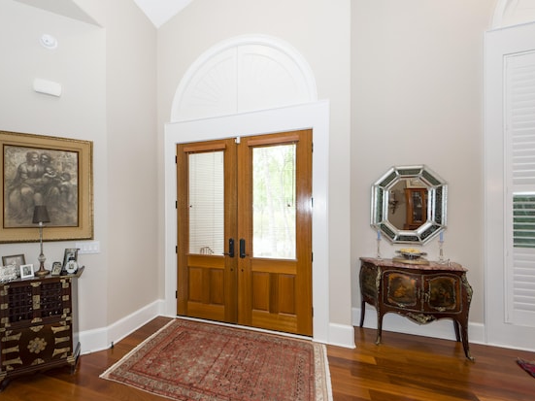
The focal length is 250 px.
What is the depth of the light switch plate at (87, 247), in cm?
281.8
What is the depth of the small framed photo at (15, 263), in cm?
241.8
